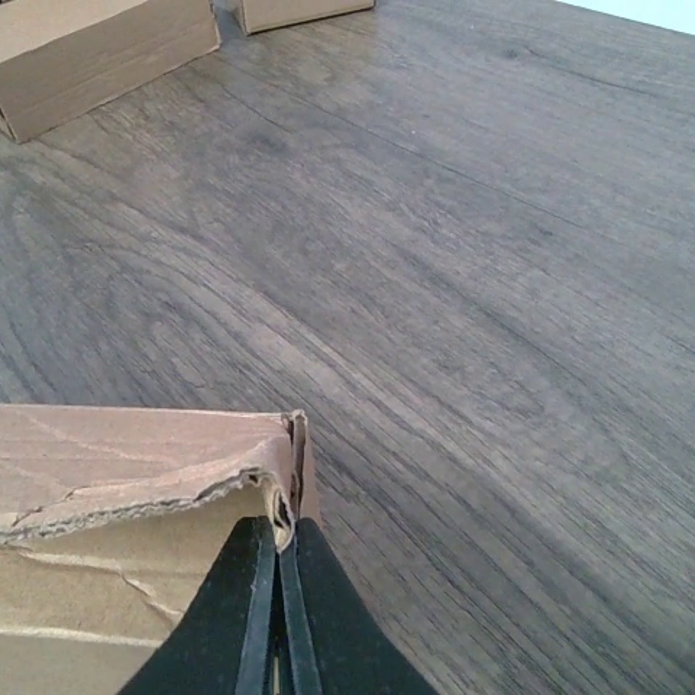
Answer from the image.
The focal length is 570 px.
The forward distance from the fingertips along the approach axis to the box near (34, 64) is 13.6 inches.
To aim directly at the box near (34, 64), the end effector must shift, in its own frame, up.
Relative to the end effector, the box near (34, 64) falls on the left.
